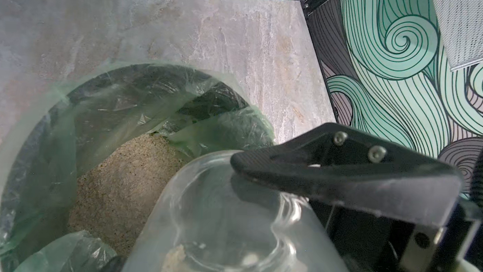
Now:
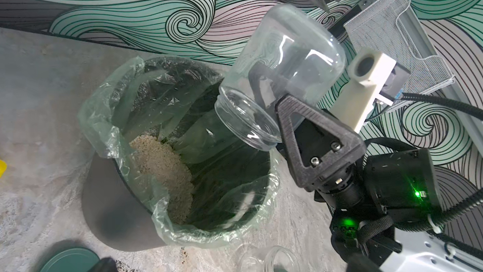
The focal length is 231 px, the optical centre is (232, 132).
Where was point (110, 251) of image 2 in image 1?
hidden
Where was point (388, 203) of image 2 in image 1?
moved
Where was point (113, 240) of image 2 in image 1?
hidden
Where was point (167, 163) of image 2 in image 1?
[162, 159]
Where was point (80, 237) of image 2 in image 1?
hidden
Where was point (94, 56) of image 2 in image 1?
[53, 11]
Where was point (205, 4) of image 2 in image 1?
out of view
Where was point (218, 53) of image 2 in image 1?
out of view
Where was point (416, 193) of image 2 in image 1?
moved
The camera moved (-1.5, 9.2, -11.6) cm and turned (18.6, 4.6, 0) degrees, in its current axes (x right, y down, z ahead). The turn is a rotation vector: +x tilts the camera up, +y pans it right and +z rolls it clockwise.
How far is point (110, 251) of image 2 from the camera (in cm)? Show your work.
In image 1: hidden, so can't triangulate
Depth ≈ 36.9 cm
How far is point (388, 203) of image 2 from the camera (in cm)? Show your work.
In image 1: it moved, so can't triangulate
Depth ≈ 25.3 cm
